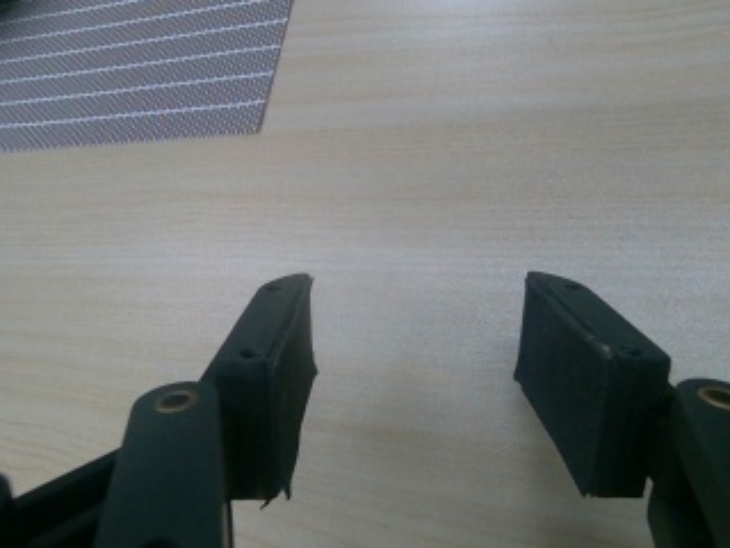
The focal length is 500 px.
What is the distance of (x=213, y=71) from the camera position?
194mm

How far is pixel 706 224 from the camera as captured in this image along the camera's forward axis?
4.90 inches

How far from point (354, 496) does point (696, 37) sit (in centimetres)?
16.1

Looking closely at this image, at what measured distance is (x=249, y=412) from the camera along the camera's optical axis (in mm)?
73

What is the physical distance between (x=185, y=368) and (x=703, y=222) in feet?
0.499

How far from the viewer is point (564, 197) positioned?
0.138 meters

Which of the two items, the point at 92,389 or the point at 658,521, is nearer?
the point at 658,521

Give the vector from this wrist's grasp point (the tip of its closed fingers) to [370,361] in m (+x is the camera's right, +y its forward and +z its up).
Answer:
(-0.009, 0.027, -0.018)

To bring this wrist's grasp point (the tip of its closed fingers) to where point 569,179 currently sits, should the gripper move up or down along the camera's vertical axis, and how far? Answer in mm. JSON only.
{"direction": "up", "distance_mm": 33}

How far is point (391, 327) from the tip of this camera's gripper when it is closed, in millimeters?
30

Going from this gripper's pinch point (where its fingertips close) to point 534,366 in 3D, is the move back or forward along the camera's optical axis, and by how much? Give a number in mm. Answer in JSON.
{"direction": "back", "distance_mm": 20}

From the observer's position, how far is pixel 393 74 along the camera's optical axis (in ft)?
0.552

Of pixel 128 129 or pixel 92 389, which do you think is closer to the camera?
pixel 92 389

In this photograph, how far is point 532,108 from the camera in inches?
5.87

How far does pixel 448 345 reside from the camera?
0.134 meters

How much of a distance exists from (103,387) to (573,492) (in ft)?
0.471

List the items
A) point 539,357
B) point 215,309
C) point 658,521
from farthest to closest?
point 215,309 → point 539,357 → point 658,521

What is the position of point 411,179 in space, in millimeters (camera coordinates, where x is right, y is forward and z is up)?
(15, 154, 29)

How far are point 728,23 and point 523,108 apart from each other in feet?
0.198

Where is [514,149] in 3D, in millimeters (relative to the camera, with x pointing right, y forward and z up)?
(44, 147, 37)

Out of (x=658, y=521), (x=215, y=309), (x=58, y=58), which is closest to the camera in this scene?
(x=658, y=521)

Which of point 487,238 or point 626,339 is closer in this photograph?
point 626,339

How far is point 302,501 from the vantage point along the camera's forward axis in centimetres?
13.3

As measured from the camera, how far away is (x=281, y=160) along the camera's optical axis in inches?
6.72

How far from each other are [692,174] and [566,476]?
0.278 ft

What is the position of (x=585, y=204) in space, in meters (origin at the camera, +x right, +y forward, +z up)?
(0.061, 0.135, 0.019)

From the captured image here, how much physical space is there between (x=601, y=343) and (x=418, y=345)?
0.070 meters
